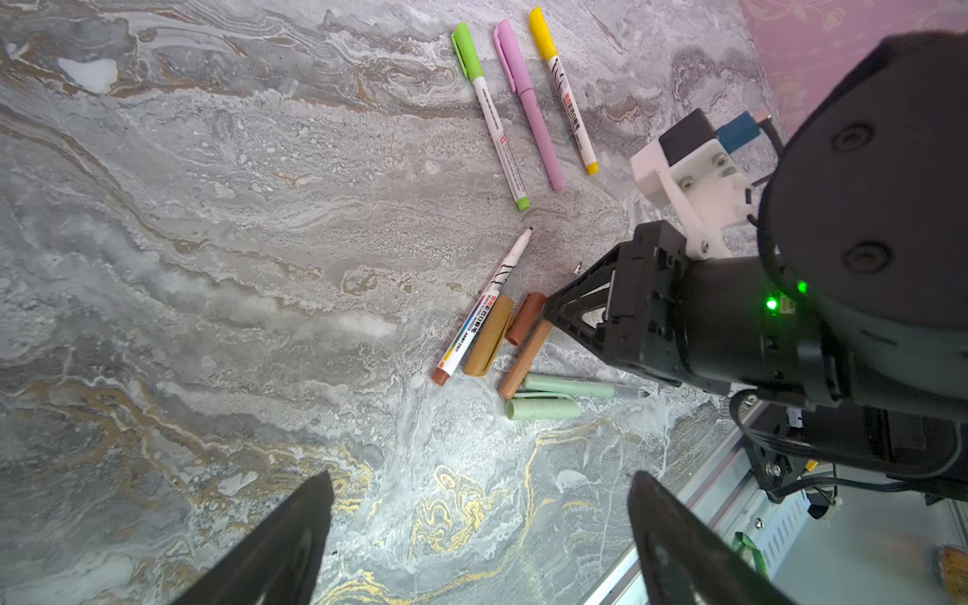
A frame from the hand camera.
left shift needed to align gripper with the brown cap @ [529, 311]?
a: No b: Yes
a
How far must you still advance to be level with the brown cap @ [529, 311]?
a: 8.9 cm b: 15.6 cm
b
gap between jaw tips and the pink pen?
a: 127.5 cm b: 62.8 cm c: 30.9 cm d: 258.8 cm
c
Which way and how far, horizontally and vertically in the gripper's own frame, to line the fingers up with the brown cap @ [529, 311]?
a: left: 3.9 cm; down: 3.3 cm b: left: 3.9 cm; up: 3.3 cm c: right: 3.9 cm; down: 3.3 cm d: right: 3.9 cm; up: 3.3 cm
c
